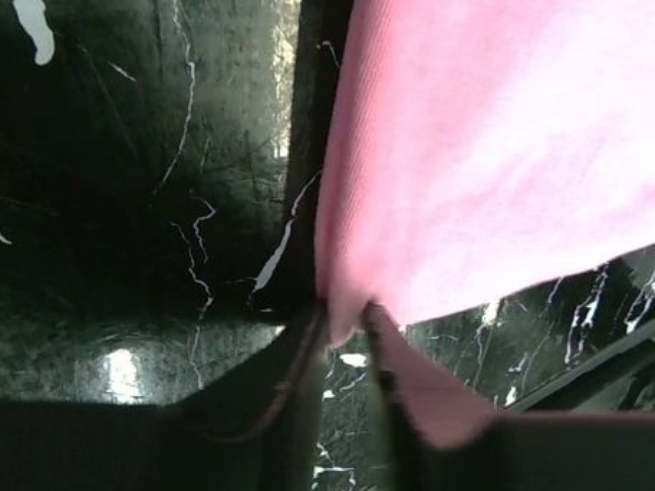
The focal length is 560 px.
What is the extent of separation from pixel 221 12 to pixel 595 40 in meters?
0.095

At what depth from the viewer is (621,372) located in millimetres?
348

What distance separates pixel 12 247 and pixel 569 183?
0.145 meters

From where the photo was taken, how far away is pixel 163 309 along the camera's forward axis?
0.123 m

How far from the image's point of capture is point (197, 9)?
9.6cm

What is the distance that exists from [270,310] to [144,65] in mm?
68

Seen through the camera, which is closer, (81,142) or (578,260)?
(81,142)

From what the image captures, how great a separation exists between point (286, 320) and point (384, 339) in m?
0.038

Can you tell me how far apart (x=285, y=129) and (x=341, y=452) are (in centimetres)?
12.7

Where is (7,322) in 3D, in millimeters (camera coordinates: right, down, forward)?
(-59, 14, 105)

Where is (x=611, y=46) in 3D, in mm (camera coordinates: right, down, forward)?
(74, -52, 143)

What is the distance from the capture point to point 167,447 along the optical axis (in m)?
0.041

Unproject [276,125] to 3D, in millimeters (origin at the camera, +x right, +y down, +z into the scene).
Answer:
(-10, -25, 116)

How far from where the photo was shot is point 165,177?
0.109 metres

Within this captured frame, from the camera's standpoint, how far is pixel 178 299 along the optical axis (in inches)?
4.91

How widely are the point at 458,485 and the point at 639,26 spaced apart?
14.6 centimetres

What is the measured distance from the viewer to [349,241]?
0.127 metres

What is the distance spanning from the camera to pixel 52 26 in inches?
3.38

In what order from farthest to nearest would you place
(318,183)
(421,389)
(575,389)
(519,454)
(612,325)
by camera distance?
(575,389), (612,325), (318,183), (421,389), (519,454)

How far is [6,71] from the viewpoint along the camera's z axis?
85 mm

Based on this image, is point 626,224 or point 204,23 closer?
point 204,23

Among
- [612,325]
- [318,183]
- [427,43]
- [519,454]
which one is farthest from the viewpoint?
[612,325]

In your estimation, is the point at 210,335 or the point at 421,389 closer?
the point at 421,389
